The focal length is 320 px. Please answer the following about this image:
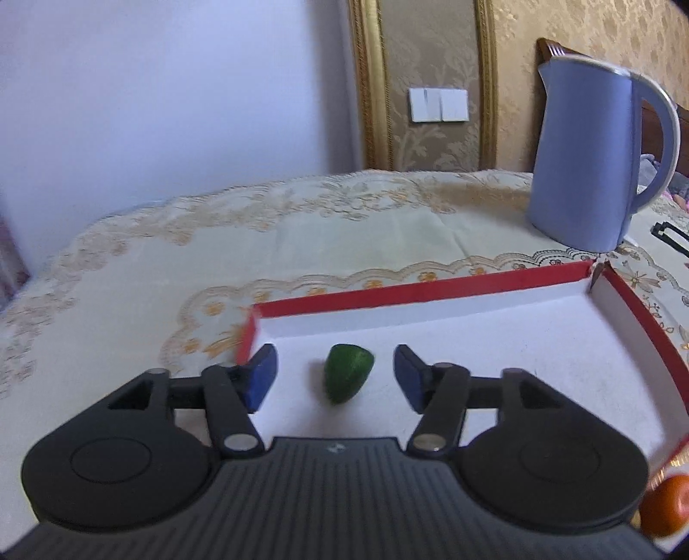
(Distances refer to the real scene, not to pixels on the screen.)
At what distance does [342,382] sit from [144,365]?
0.178m

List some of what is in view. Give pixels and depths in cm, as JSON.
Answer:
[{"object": "embroidered cream tablecloth", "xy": [302, 241], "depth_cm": 38.1}]

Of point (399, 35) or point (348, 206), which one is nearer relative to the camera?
point (348, 206)

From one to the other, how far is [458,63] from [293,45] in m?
0.437

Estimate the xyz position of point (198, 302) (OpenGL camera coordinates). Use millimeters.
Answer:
(-140, -31, -305)

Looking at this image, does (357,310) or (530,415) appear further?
(357,310)

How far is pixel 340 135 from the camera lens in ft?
2.723

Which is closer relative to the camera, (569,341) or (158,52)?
(569,341)

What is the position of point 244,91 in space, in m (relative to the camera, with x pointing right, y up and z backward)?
(-0.235, 0.466, -0.711)

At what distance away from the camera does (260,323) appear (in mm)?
244

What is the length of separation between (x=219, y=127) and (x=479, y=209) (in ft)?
2.211

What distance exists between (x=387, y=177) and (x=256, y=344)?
16.17 inches

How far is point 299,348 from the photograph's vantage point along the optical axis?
9.56 inches

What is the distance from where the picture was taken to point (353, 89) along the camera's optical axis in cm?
70.9

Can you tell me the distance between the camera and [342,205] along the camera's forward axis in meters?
0.455

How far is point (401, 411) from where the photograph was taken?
0.617 ft

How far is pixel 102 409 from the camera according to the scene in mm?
61

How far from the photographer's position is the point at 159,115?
685 mm
